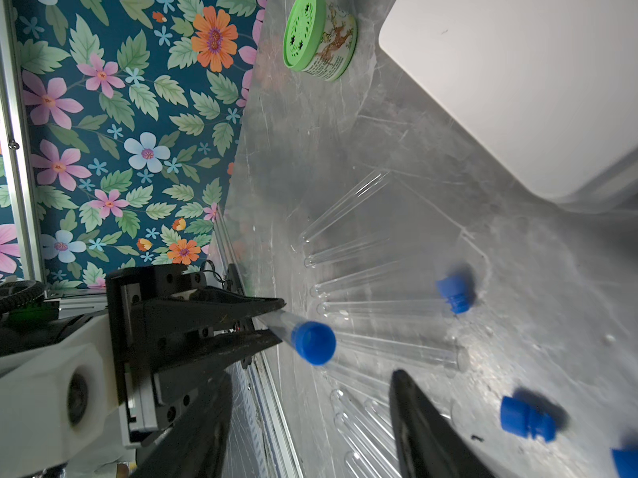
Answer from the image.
Query: How far are the pincers' tips from the test tube at 371,185 in centimeters? Return JSON.
Result: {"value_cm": 18.5}
Query: How far sideways must you move the gripper to be aligned with the blue stopper at 522,420 in centimeters? Return JSON. Count right as positive.
Result: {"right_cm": 10.6}
Query: From what the wrist cam shows, up or down to be dead-on the blue stopper at 522,420? Return JSON.
Result: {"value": "down"}
Query: What's the remaining forward stroke to the blue stopper at 522,420 in centimeters? Return JSON.
Result: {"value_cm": 1.7}
